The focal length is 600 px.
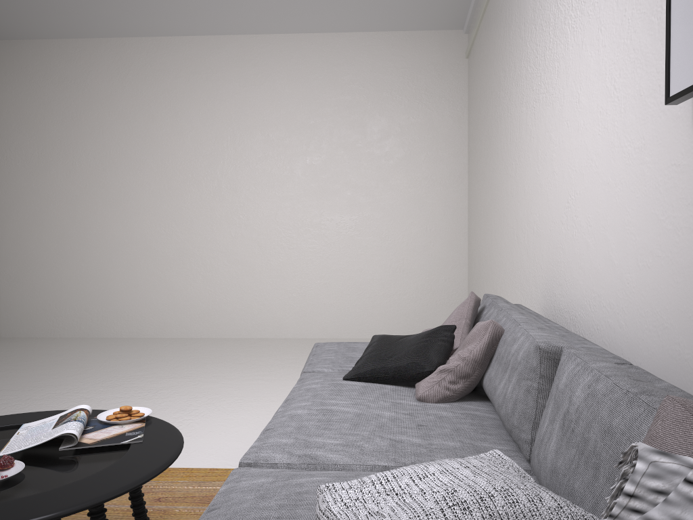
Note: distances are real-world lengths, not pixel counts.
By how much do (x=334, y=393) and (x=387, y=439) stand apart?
49 cm

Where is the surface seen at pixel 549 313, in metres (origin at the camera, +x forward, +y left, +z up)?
(2.84, -0.85, -0.25)

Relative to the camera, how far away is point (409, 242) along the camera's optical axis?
20.7 feet

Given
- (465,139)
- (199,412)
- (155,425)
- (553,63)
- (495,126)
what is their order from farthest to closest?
(465,139) > (495,126) > (199,412) > (553,63) > (155,425)

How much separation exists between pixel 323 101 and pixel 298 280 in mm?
1903

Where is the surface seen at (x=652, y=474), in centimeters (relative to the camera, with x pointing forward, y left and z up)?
(61, -29, -22)

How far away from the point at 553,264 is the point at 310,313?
3.94m

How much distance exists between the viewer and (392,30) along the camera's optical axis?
20.4 ft

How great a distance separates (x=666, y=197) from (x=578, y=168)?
2.68ft

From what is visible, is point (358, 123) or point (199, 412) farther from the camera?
point (358, 123)

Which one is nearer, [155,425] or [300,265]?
[155,425]

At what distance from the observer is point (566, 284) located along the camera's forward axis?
256cm

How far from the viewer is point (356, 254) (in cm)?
634

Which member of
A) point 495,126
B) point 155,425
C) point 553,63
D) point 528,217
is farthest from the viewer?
point 495,126

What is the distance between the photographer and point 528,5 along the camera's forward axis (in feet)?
10.7

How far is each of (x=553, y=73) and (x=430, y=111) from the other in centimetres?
358

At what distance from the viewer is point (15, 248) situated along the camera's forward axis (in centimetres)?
653

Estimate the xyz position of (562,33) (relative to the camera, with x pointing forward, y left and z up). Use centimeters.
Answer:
(260, -83, 98)

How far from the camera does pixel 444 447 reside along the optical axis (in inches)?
67.4

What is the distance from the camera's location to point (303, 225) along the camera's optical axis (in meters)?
6.36

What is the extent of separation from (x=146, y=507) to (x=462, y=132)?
4900mm

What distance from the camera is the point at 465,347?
222 cm

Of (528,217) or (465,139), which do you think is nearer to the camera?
(528,217)
